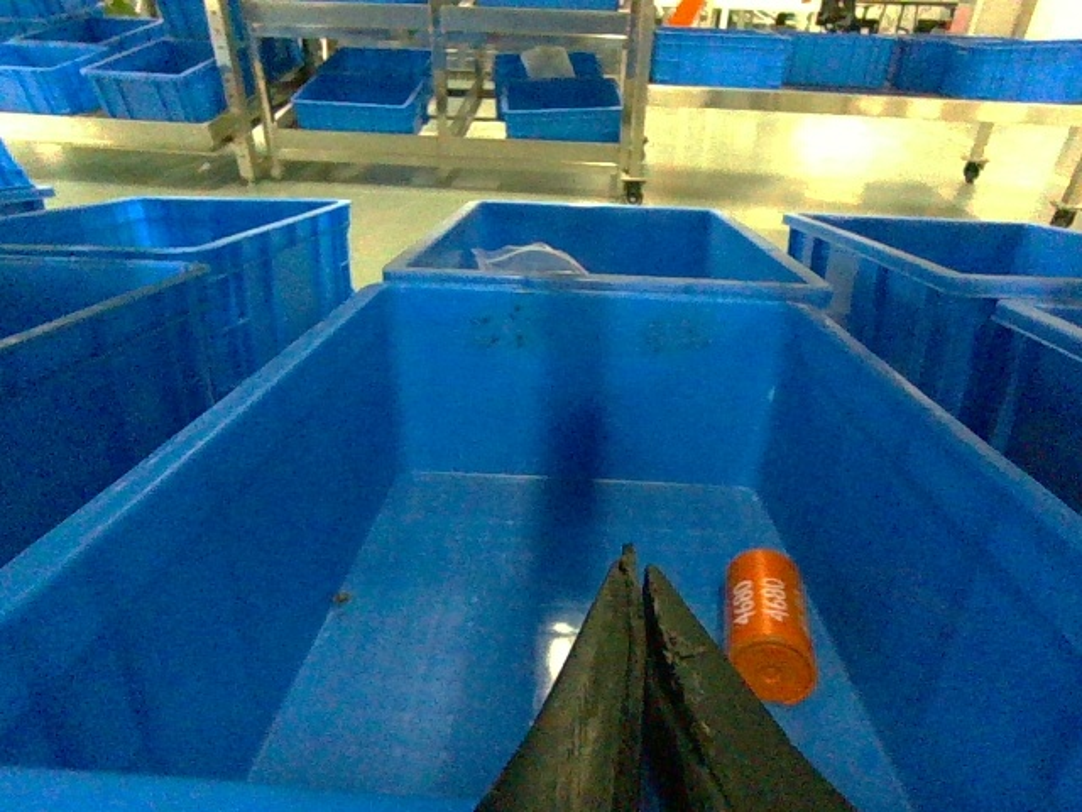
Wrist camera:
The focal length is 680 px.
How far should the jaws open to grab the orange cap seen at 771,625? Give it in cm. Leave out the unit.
4.2

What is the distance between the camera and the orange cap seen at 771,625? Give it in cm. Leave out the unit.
34.7

